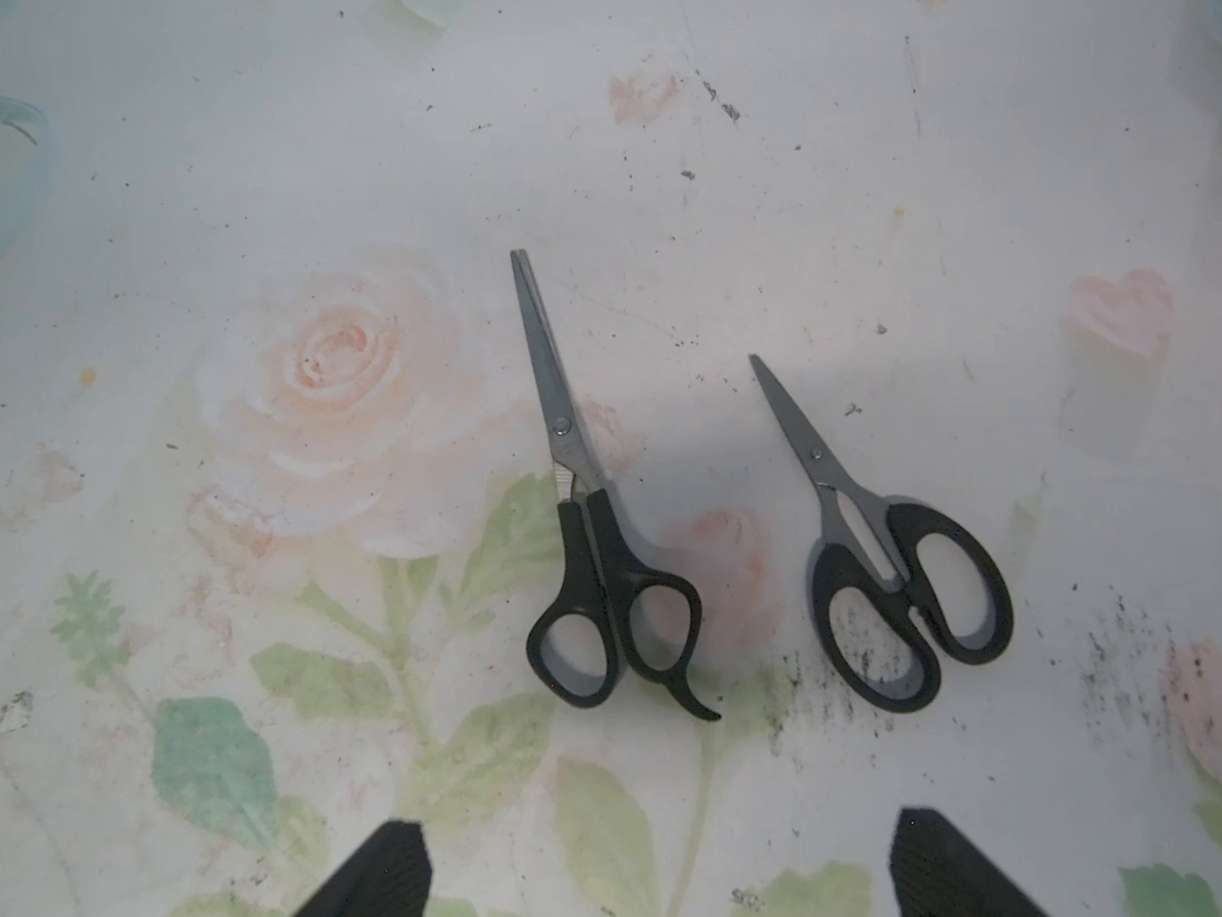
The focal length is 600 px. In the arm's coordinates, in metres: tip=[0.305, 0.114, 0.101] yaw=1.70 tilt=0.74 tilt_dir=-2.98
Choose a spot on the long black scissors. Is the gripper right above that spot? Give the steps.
Long black scissors: at (899, 523)
Spot straight below the gripper: (651, 759)
Error right in the picture ≈ 0.080 m
Error up in the picture ≈ 0.067 m
Picture right, in the arm's axes = (cos(yaw), sin(yaw)) = (cos(1.70), sin(1.70)) = (-0.129, 0.992)
Picture up, in the arm's axes = (-sin(yaw), cos(yaw)) = (-0.992, -0.129)
Move = error right × picture right + error up × picture up = 0.080 × (-0.129, 0.992) + 0.067 × (-0.992, -0.129) = (-0.077, 0.071) m
Goal = tip + move = (0.305, 0.114) + (-0.077, 0.071) = (0.228, 0.185) m
Distance to move = √((-0.077)² + 0.071²) = 0.105 m
Lined up (within 0.02 m)? 0.105 ≥ 0.02, so no
